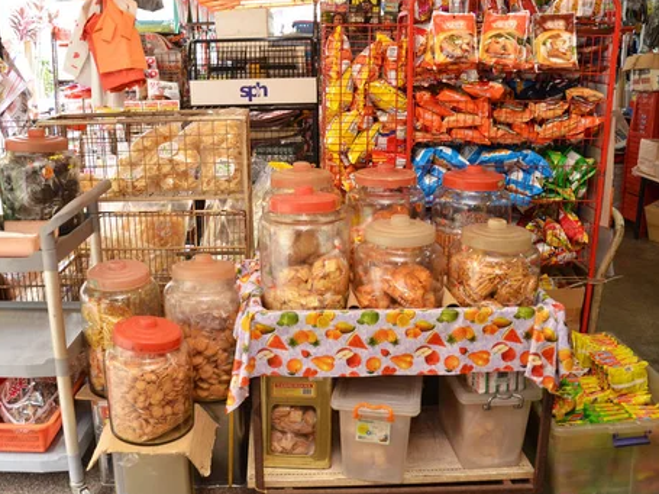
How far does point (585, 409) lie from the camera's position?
249 centimetres

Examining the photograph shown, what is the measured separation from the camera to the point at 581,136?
11.1 feet

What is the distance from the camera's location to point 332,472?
2.34m

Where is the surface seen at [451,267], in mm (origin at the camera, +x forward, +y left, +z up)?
(2338, -425, -71)

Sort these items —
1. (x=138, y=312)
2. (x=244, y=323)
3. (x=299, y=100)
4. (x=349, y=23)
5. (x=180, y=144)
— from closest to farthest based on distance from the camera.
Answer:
(x=244, y=323)
(x=138, y=312)
(x=180, y=144)
(x=349, y=23)
(x=299, y=100)

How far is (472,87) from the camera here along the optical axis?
332 cm

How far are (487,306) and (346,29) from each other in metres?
2.13

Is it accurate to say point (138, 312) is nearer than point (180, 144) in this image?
Yes

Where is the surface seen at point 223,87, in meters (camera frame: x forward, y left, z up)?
(4.80, 0.78, 1.18)

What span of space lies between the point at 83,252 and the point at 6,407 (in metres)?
0.83

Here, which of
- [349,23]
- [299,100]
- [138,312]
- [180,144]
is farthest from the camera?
[299,100]

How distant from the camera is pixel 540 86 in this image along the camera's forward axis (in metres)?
3.53

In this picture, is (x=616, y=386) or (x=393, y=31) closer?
(x=616, y=386)

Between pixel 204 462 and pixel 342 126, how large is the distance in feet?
6.43

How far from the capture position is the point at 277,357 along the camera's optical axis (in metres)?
2.10

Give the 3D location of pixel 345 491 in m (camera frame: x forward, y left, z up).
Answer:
(2.29, -0.05, -0.84)

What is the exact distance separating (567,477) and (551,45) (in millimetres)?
1917

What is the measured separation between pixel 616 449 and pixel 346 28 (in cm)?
248

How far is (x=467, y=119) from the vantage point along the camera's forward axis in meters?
3.33

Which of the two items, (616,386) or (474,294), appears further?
(616,386)

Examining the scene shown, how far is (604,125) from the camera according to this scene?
3.37 m

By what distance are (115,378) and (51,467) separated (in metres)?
0.54

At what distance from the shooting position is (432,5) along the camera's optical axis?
3.35 m
